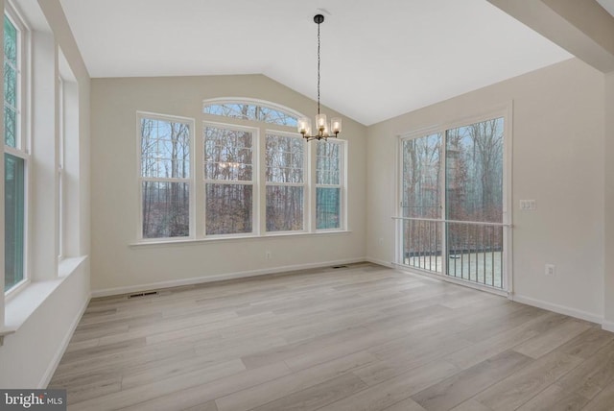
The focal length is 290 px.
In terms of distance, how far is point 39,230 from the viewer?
221 cm

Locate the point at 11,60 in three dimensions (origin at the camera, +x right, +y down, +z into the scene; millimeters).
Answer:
(-1962, -957, 1948)

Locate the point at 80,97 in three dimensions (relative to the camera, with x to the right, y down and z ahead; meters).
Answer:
(-2.40, -1.14, 3.11)

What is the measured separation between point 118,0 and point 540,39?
158 inches

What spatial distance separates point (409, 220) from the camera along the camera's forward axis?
513 centimetres

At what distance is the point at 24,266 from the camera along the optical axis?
210 cm

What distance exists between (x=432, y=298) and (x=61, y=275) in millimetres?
3862

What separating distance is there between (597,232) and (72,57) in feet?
17.8

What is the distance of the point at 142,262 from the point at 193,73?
108 inches

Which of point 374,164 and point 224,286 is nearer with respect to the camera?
point 224,286

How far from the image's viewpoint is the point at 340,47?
3738 millimetres

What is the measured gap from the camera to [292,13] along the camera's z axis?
10.4 ft

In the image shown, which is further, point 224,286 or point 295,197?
point 295,197

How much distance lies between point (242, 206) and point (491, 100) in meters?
3.84

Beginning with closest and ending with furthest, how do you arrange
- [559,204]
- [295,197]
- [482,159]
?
[559,204] → [482,159] → [295,197]

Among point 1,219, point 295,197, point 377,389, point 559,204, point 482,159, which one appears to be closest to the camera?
point 1,219

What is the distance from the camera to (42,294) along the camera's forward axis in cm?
198

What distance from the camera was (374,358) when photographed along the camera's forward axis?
7.43ft

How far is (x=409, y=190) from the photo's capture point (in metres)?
5.16

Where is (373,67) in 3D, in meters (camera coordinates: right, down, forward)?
(0.91, -1.89, 4.03)

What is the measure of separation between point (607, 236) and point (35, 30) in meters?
5.16

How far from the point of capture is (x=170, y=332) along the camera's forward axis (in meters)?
2.72

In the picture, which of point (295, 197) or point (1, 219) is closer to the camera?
point (1, 219)
